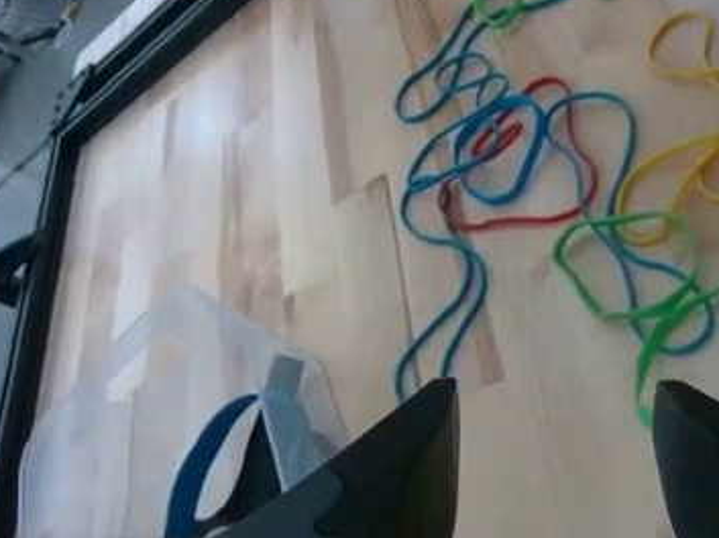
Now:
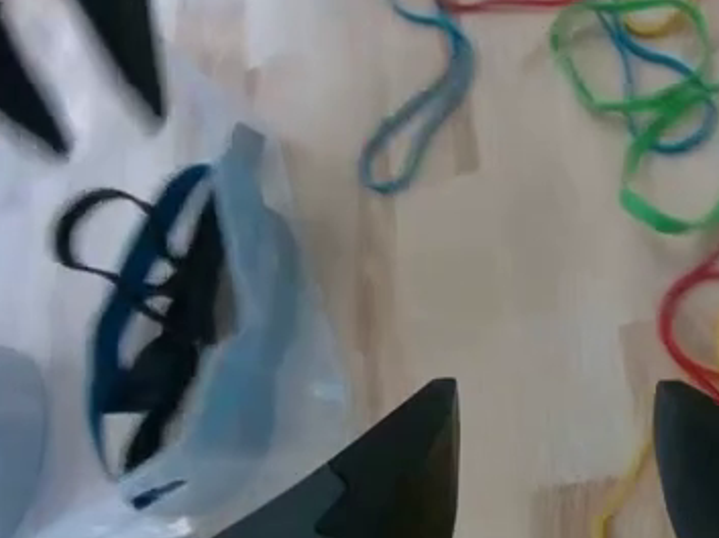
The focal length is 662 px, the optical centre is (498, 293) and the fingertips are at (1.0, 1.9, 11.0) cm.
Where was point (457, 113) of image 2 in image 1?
[476, 324]
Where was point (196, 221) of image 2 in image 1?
[246, 450]
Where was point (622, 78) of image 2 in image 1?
[624, 287]
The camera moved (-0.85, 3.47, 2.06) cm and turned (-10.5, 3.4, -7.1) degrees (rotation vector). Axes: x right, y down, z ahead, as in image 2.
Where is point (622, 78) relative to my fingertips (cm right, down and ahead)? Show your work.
Same point in image 1: (624, 287)
Lens distortion: small
With the camera's turn undone = (624, 287) rotated by (10.5, -3.4, 7.1) degrees = (593, 178)
Parallax in y = 178 − 78 = 100 px
Pixels from centre = 178 − 293 = -115 px
Depth = (focal length × move down − pixels from centre × move ahead) / parallax = (662 × 3.47 − (-115) × 2.06) / 100 = (2297.14 − (-236.9)) / 100 = 2534.04 / 100 = 25.3 cm
Right of the camera = (x − centre x) × depth / focal length = (622 − 498) × 25.3 / 662 = 4.7 cm
Down from the camera = (y − centre y) × depth / focal length = (78 − 293) × 25.3 / 662 = -8.2 cm
Offset = (right, down, depth) − fingertips = (4.7, -8.2, 25.3) − (1.0, 1.9, 11.0) = (3.7, -10.1, 14.3) cm
Between the fingers? no
